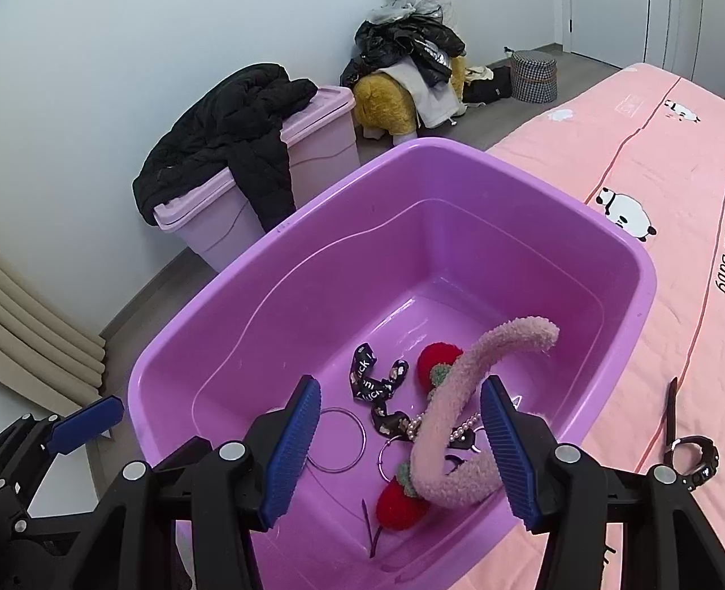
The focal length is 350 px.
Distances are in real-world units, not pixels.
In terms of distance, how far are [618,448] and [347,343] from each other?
1.091 ft

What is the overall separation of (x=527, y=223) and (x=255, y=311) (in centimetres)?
24.8

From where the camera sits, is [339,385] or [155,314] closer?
[339,385]

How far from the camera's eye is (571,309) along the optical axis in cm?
28.1

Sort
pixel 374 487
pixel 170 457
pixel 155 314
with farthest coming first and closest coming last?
pixel 155 314
pixel 374 487
pixel 170 457

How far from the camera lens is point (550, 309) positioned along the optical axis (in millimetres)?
306

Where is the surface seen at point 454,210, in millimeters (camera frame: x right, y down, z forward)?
(92, -87, 338)

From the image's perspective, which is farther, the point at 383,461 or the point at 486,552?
the point at 383,461

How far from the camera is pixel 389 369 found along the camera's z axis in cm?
38.4

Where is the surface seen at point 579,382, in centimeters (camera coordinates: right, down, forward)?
(14.1, 5.7, 19.0)

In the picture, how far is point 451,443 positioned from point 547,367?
5.34 inches

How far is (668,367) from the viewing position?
0.287 m

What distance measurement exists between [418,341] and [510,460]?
0.314 metres

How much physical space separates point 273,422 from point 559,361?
330 mm

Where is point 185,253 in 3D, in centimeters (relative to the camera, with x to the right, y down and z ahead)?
(-80.6, -19.0, 142.1)

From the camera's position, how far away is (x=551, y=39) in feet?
6.342

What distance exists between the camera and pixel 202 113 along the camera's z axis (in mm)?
943

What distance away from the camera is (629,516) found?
0.053 meters

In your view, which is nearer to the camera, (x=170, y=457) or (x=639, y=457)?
(x=170, y=457)

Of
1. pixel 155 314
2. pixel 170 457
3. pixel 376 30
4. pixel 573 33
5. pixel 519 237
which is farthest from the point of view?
pixel 573 33

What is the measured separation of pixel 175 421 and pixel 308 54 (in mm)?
1485

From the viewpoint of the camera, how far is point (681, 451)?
23.2cm

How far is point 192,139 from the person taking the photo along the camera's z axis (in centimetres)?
98.4
